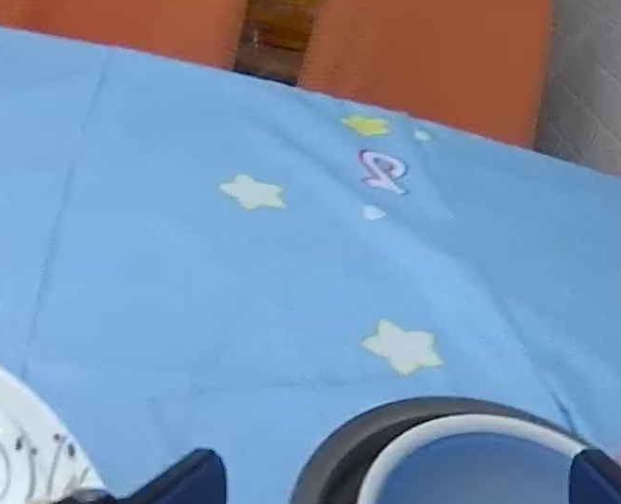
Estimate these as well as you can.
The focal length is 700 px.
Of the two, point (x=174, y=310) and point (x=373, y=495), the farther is point (x=174, y=310).
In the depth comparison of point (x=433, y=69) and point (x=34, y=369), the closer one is point (x=34, y=369).
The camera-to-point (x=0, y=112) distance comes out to 402 mm.
